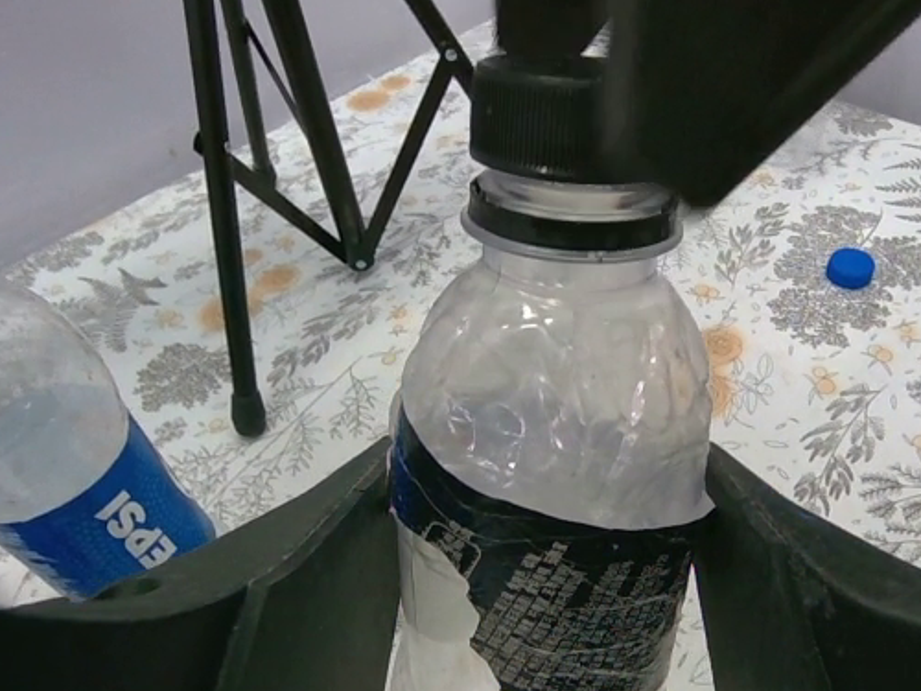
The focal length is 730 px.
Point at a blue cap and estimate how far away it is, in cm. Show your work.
Pixel: (850, 268)
Endpoints: (827, 263), (872, 273)
Size in the image = √((872 - 827)² + (273 - 263)²) = 46 px
True size ≈ 2.9 cm
Depth = focal length · true size / size in the image = 730 · 2.9 / 46 = 46.0 cm
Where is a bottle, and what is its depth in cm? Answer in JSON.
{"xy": [555, 411], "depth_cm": 9.8}
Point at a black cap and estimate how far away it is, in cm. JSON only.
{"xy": [533, 111], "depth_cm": 8.8}
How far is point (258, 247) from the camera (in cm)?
53.5
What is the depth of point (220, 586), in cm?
7.4
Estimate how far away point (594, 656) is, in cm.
11.0
